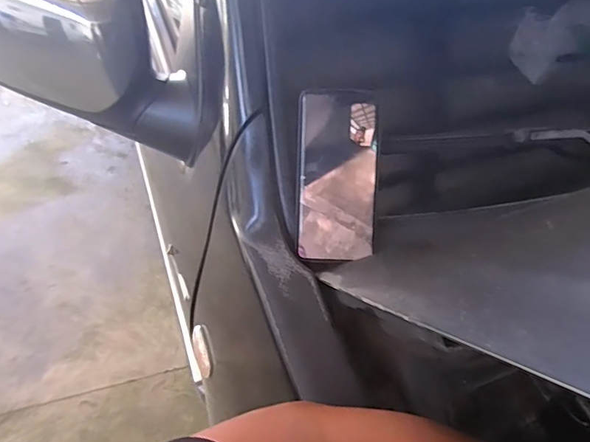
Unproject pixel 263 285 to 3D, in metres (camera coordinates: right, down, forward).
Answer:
(-0.027, 0.059, 0.427)

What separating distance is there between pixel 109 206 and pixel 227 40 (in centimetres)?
154.5

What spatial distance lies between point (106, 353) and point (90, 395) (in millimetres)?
129

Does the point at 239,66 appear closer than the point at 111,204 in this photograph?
Yes

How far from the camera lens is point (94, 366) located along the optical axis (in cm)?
152.1

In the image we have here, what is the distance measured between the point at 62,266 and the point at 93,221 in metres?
0.206

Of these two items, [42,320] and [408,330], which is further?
[42,320]

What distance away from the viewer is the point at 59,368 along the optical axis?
1513 millimetres

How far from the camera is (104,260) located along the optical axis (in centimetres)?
173.5

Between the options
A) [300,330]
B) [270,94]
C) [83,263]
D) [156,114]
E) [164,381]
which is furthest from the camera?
[83,263]

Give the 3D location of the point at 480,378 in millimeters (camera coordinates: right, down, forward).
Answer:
(170, 144, 411)

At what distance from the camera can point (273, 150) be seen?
456 millimetres

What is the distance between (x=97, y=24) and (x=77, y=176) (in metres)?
1.625

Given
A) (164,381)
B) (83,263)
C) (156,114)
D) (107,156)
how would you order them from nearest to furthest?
(156,114) < (164,381) < (83,263) < (107,156)

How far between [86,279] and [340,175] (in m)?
1.493

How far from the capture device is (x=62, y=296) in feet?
5.445

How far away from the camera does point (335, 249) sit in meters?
0.442

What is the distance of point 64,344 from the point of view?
1.554m

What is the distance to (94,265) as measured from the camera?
1.726 m

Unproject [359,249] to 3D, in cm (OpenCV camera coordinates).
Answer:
(6.4, 2.7, 44.2)

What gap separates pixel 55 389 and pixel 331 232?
4.515ft

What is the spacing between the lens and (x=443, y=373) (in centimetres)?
42.0

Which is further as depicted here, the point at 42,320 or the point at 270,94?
the point at 42,320
